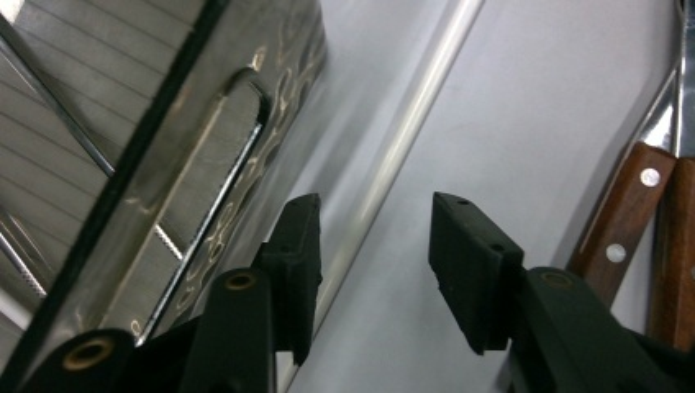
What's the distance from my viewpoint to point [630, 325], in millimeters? About 122mm
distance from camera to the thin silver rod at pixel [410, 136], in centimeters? About 12.6cm
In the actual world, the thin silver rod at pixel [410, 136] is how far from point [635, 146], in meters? About 0.074m
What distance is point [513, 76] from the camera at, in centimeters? About 12.5cm
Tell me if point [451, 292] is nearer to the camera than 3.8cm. No
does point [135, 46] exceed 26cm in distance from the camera No
